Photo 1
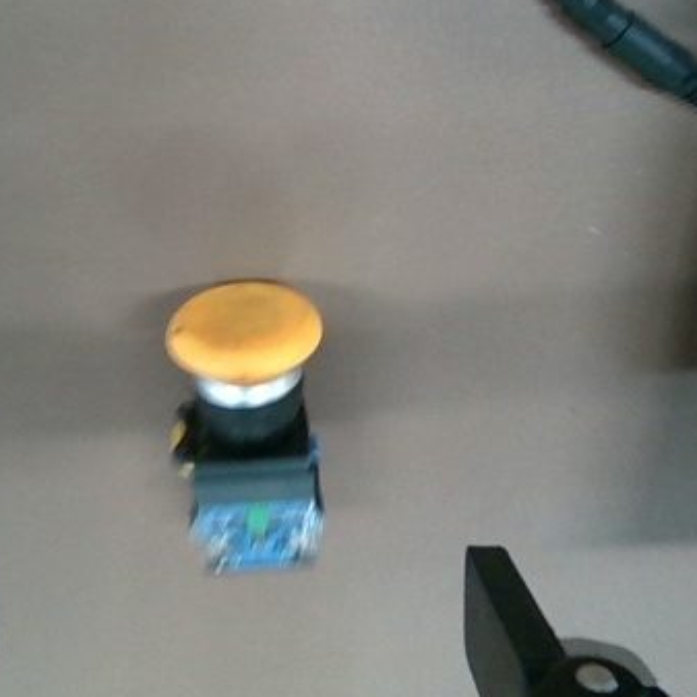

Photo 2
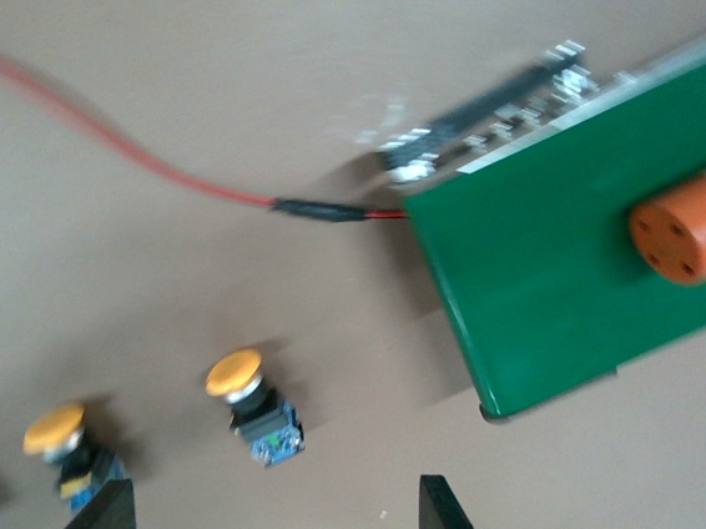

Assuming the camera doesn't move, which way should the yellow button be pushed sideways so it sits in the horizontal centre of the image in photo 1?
right
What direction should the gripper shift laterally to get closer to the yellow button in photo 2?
left
